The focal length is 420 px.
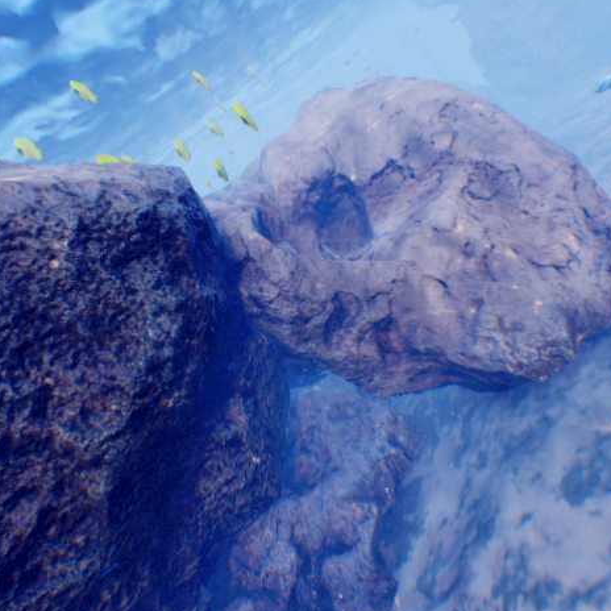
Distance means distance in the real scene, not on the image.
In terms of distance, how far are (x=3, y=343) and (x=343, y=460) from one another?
6.13 meters

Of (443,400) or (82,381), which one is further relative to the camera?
(443,400)

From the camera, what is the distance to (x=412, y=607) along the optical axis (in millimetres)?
5876

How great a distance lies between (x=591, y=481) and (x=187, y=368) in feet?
13.7

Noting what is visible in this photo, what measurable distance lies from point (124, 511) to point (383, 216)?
5.84 m

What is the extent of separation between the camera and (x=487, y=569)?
5068 mm

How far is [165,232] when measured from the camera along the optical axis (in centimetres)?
432

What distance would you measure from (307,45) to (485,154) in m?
30.9

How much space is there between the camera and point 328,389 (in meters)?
9.50

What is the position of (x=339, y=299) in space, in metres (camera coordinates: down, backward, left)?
(-0.13, -6.85, -0.51)

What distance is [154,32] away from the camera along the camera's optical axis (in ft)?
46.5

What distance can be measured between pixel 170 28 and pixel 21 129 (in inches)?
269

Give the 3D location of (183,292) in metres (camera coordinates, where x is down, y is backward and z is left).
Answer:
(-0.15, -4.51, 1.34)

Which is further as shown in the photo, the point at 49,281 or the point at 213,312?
the point at 213,312

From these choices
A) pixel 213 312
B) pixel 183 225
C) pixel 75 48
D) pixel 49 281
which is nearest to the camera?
pixel 49 281

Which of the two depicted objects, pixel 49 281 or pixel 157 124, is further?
pixel 157 124

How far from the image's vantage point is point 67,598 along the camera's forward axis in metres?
3.65

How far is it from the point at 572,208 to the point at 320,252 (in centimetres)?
412

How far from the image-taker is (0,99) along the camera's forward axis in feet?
38.4

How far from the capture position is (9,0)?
8.48 metres

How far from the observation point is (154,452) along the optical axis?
4407 millimetres

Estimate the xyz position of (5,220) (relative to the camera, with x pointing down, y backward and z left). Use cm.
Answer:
(-75, -343, 265)

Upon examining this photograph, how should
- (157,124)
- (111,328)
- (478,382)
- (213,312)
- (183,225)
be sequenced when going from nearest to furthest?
1. (111,328)
2. (183,225)
3. (213,312)
4. (478,382)
5. (157,124)
